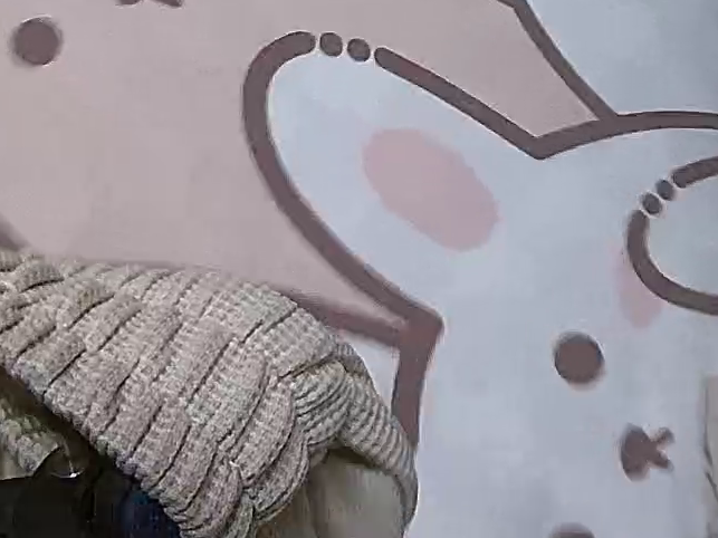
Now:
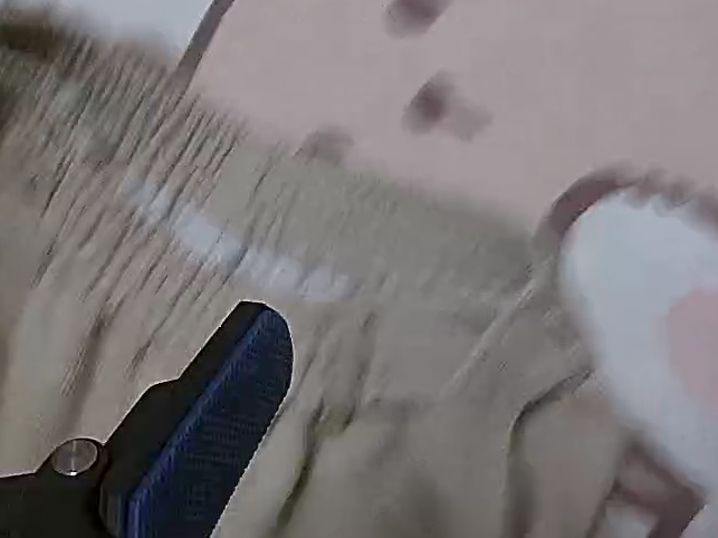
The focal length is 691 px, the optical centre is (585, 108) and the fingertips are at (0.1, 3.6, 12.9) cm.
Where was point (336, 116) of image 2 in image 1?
[44, 4]
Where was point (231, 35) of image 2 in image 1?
out of view
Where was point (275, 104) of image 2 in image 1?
out of view
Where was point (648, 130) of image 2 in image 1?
[330, 0]
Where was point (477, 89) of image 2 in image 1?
out of view
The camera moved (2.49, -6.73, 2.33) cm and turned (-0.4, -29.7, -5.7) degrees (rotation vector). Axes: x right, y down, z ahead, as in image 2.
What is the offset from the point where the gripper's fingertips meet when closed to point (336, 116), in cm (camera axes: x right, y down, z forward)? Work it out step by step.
Same point in image 1: (44, 4)
Lens distortion: too large to triangulate
Depth: about 28.7 cm
Right of the camera: about -10.8 cm
Down from the camera: about 0.3 cm
Offset = (right, down, depth) - fingertips = (-10.8, 0.3, 28.7) - (0.1, 3.6, 12.9) = (-10.9, -3.3, 15.8) cm
Would the fingertips close on that exact spot? no
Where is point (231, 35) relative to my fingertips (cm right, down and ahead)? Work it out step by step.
Same point in image 1: out of view, so can't triangulate
Depth: about 29.8 cm
Right of the camera: about -16.9 cm
Down from the camera: about -3.5 cm
Offset = (right, down, depth) - fingertips = (-16.9, -3.5, 29.8) - (0.1, 3.6, 12.9) = (-17.0, -7.1, 16.9) cm
Would the fingertips close on that exact spot? no
